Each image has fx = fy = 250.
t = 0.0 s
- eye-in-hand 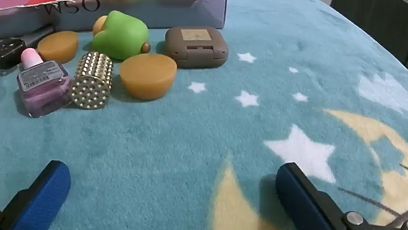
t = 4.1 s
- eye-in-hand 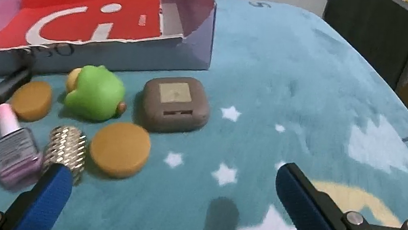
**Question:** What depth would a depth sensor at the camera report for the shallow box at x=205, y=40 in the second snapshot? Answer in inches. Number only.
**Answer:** 8.5

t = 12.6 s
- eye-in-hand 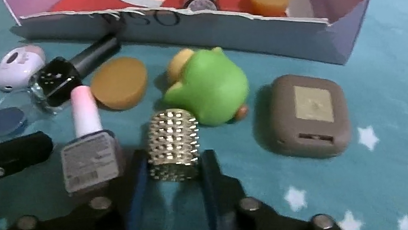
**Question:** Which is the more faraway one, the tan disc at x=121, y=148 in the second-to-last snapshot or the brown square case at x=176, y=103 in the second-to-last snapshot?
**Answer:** brown square case

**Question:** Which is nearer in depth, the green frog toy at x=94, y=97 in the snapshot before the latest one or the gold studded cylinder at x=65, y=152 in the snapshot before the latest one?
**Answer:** gold studded cylinder

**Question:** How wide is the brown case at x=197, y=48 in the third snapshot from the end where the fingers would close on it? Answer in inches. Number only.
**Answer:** 1.9

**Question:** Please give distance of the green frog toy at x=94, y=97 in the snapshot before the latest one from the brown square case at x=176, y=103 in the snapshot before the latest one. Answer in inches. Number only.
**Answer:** 2.3

